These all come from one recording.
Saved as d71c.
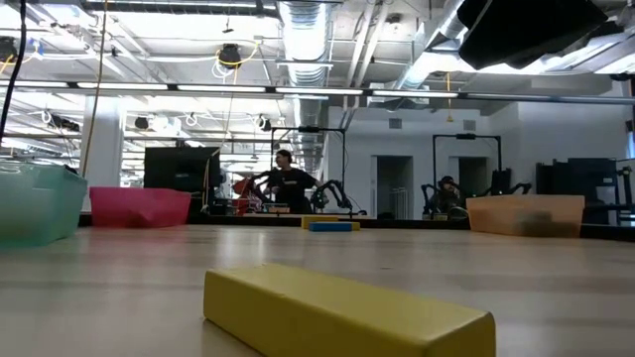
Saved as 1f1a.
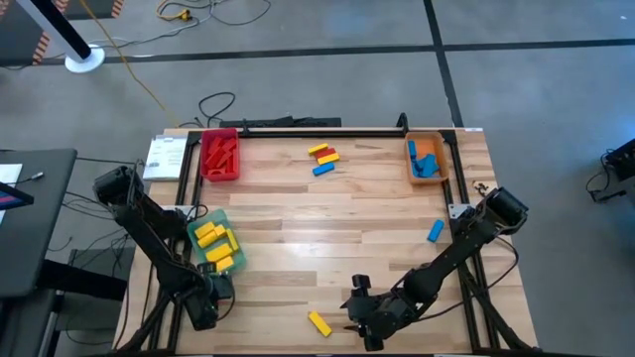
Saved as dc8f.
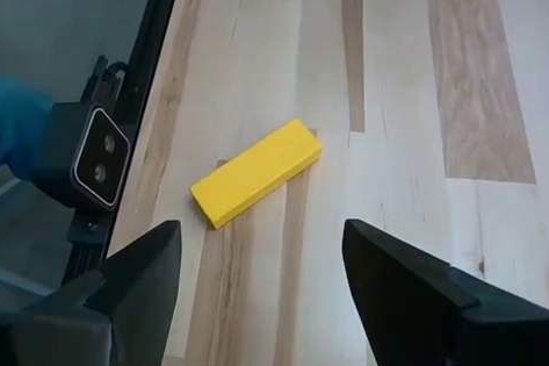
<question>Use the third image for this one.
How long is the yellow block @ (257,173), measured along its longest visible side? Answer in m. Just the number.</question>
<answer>0.076</answer>
